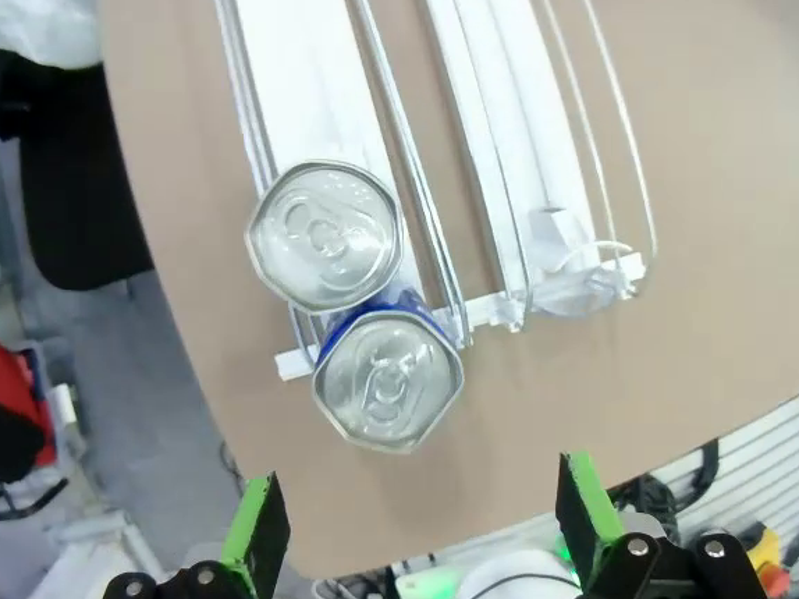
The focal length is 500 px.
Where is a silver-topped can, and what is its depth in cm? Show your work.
Location: (323, 236)
Endpoints: (265, 195), (390, 278)
Apparent size = sqrt((390 - 265)^2 + (278 - 195)^2) = 150 px
Real size: about 5.1 cm
Distance from the camera = focal length * real size / apparent size = 500 * 5.1 / 150 = 17.0 cm
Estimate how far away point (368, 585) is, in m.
1.360
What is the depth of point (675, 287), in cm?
32.6
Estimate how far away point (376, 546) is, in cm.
35.2
